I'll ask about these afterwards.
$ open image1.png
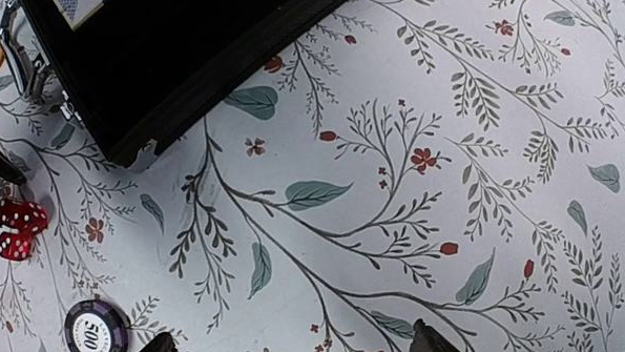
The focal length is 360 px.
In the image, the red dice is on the left.
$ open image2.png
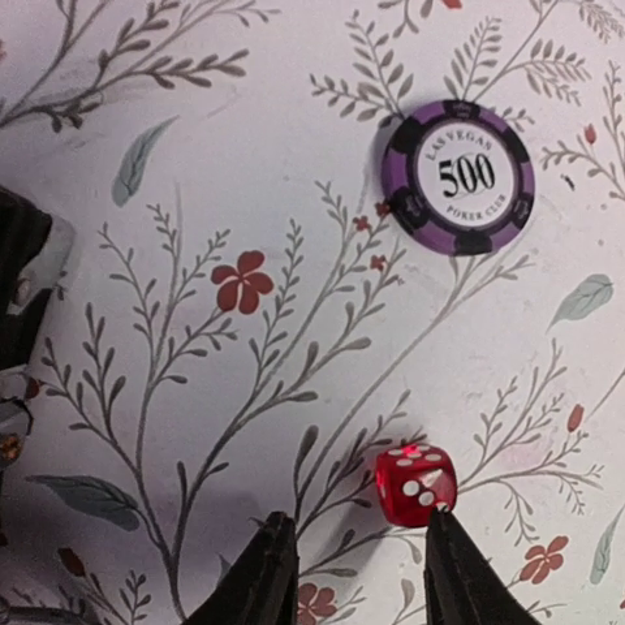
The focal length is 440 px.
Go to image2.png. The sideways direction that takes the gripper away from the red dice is left.
